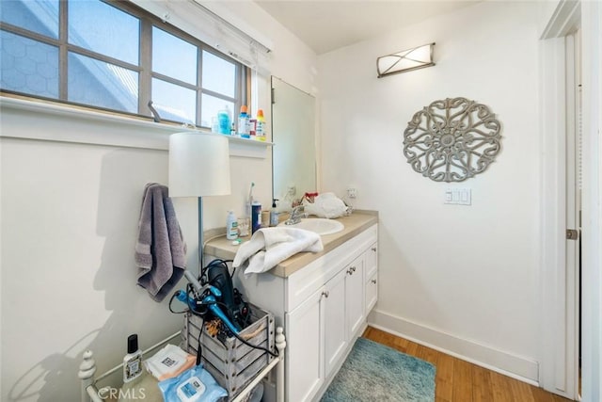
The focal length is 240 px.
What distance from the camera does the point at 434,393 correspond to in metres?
1.39

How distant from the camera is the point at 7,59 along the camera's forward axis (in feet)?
2.68

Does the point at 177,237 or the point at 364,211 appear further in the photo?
the point at 364,211

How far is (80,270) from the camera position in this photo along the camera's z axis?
0.91 m

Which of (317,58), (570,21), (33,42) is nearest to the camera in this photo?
(33,42)

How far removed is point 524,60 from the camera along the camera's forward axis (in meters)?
1.44

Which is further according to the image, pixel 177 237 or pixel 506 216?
pixel 506 216

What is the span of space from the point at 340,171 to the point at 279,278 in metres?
1.40

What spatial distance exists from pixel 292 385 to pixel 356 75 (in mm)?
2203

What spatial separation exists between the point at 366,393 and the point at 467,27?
2.42 metres

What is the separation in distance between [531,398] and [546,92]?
177cm

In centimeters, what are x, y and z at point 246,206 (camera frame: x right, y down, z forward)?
(-35, 4, 153)

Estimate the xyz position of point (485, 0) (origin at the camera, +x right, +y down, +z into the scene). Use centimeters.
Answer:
(119, -130, 153)

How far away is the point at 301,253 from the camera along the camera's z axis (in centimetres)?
106

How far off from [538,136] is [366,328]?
1.81 metres

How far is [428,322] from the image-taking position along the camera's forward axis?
5.94ft

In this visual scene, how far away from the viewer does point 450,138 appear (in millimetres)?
1645

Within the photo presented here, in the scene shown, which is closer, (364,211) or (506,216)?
(506,216)

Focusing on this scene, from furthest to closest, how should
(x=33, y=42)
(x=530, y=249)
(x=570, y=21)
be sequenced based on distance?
(x=530, y=249), (x=570, y=21), (x=33, y=42)

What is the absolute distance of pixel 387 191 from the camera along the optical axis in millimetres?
1939

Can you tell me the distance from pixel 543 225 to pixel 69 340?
2.39 metres

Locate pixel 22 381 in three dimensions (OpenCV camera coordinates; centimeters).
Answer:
(-95, 62, 81)

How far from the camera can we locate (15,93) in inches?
32.6
